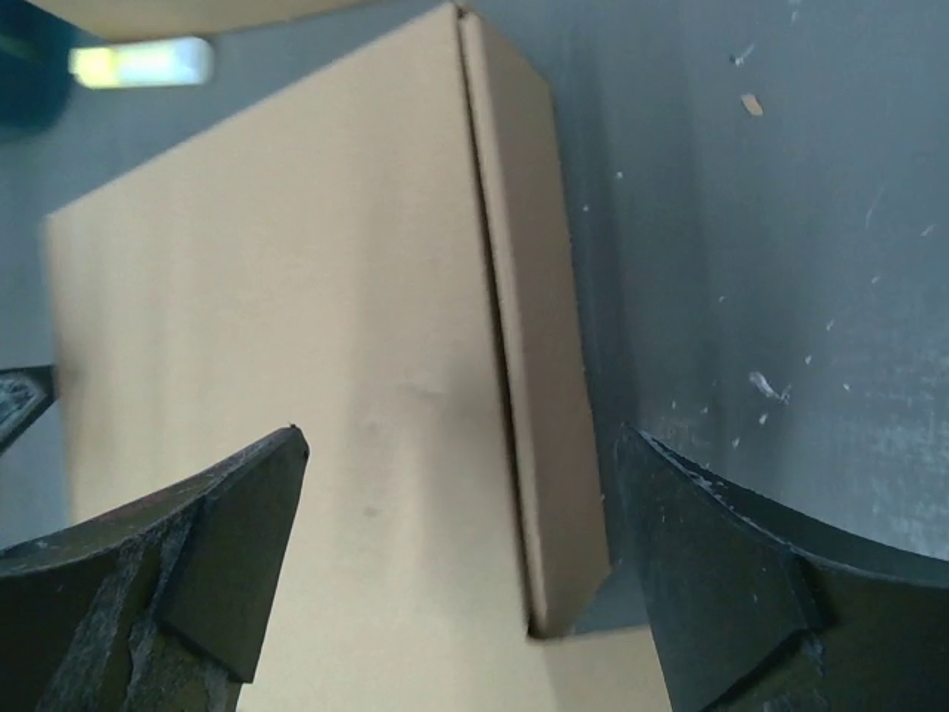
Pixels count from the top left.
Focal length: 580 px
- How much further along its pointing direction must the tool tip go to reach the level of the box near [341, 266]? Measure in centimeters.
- roughly 6.7 cm
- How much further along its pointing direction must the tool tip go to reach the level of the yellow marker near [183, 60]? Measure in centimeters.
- roughly 24.3 cm
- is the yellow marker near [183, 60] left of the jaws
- yes
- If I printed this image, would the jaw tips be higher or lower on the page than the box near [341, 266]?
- lower
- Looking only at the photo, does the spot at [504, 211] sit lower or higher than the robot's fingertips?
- higher
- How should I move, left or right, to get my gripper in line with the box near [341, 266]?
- left
